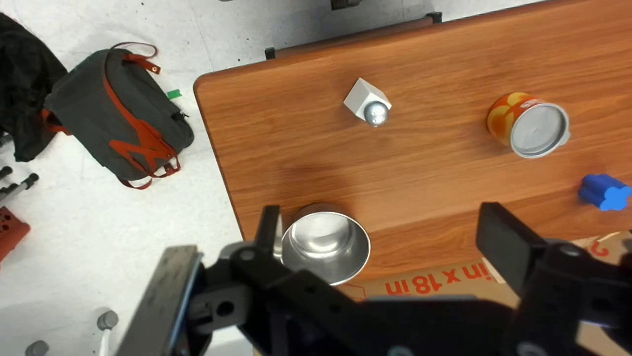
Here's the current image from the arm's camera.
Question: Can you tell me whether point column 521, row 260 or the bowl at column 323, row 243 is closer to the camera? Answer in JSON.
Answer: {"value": "point column 521, row 260"}

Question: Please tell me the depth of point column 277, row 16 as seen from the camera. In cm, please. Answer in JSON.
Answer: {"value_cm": 106.4}

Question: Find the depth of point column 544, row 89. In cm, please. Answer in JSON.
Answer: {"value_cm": 45.5}

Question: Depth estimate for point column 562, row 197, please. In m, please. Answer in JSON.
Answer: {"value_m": 0.534}

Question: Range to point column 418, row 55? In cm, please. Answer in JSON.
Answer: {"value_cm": 42.6}

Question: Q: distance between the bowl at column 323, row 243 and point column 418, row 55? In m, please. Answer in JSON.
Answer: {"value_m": 0.291}

